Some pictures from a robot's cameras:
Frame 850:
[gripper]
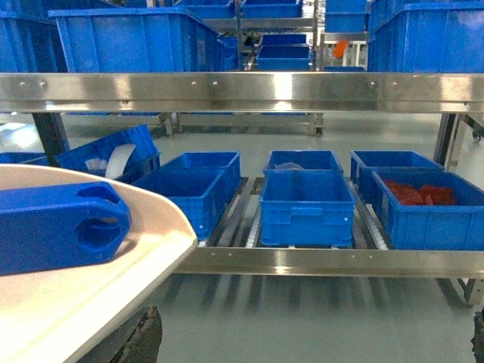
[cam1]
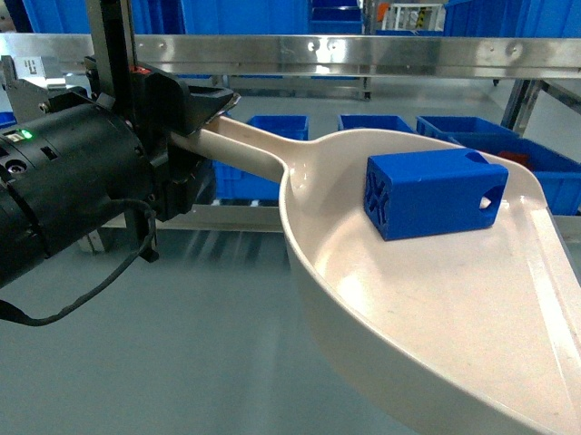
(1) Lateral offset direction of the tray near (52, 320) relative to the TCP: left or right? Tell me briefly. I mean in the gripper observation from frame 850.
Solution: Easy: left.
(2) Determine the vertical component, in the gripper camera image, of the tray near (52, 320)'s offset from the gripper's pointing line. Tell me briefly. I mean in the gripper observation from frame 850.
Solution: Target offset 8.4 cm down.
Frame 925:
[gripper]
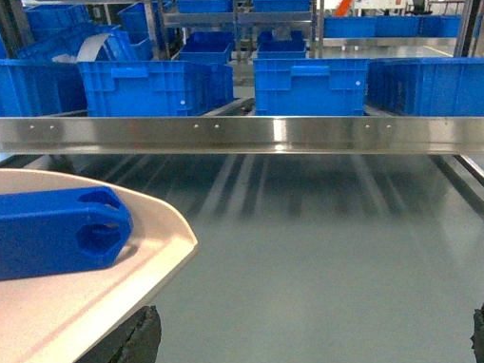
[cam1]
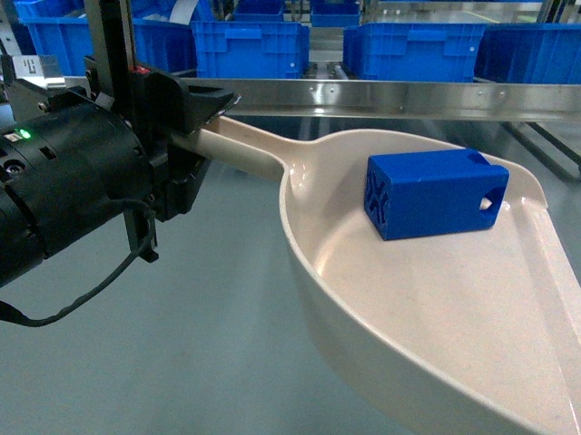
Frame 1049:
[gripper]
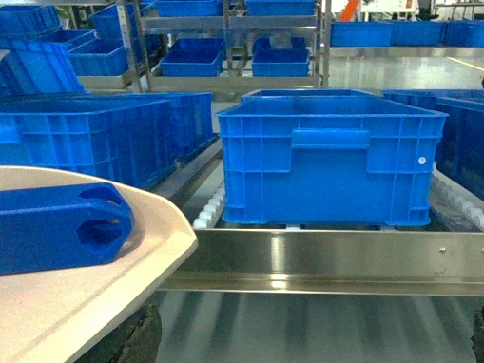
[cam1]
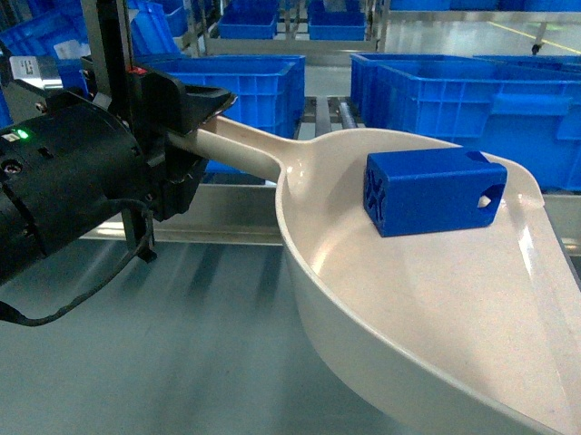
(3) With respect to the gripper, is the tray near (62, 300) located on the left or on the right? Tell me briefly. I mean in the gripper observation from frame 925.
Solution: Left.
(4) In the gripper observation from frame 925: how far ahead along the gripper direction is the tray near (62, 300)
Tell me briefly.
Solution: 10.4 cm forward.
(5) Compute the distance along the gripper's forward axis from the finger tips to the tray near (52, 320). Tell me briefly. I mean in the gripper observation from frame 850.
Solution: Approx. 8.6 cm.
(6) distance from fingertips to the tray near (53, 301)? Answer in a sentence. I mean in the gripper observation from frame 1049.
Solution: The tray near (53, 301) is 20.6 cm away.
